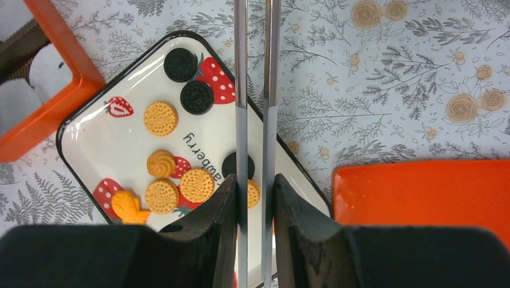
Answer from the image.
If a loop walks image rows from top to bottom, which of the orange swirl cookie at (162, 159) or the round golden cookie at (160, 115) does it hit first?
the round golden cookie
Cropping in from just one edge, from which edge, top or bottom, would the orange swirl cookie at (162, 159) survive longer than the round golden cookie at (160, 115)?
top
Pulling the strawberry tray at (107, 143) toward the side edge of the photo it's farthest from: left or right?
right
